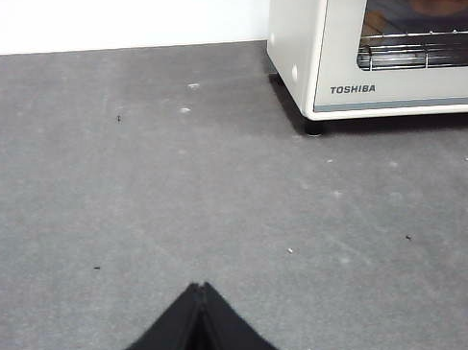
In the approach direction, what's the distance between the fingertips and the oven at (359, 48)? It's 29.2 centimeters.
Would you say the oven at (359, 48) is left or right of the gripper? I'd say right.
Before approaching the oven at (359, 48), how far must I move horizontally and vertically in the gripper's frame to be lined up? The gripper should go 13.5 centimeters right and 6.9 centimeters up.
